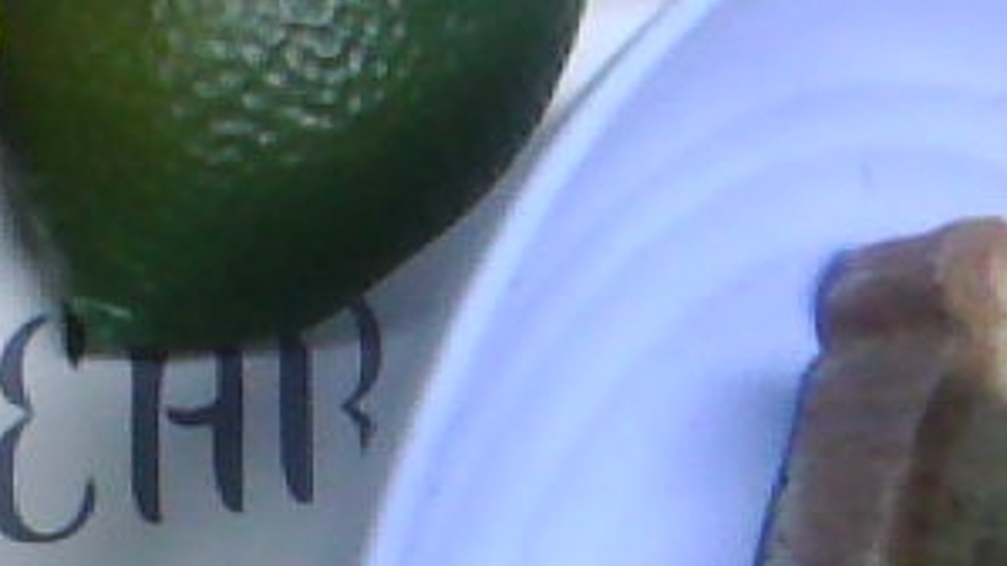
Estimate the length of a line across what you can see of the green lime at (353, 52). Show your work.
True size ≈ 6.3 cm
Opposite edges: (1, 52), (567, 52)
Size in the image = 567 − 1 = 566 px
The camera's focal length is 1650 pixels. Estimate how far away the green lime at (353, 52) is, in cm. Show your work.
Distance = focal length × true size / size in the image = 1650 × 6.3 / 566 = 18.4 cm
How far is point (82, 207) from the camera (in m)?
0.179
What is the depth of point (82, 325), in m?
0.191
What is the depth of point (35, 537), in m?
0.191
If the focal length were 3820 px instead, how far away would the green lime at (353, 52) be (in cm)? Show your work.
Distance = focal length × true size / size in the image = 3820 × 6.3 / 566 = 42.5 cm
